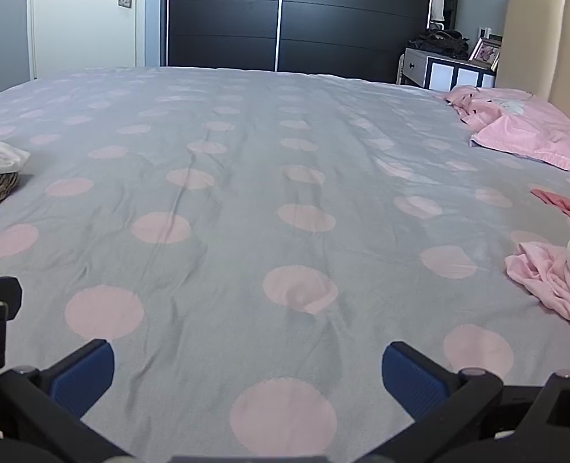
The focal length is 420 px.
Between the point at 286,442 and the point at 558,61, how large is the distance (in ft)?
4.86

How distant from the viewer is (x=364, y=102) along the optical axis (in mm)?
1193

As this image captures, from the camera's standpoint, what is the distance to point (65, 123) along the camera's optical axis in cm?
82.1

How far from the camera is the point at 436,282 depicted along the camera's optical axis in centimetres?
42.1

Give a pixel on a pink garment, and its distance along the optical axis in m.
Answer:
[560, 293], 0.397 m

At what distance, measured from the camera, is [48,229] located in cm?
42.9

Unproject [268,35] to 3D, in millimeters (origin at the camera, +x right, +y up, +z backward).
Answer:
(-82, 1164, -2347)

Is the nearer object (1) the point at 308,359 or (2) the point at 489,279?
(1) the point at 308,359

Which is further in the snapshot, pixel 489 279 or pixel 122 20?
pixel 122 20

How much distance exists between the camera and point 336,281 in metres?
0.41

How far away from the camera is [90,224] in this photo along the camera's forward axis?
1.481 feet

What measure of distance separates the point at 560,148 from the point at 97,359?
1126mm

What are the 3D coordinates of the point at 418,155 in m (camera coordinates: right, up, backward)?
(0.263, 0.150, -0.804)

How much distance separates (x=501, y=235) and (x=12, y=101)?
4.223 feet

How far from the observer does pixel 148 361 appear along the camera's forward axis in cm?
29.3

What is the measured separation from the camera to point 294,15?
7.506 ft

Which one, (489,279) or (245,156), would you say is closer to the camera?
(489,279)

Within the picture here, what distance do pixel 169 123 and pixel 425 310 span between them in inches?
25.67
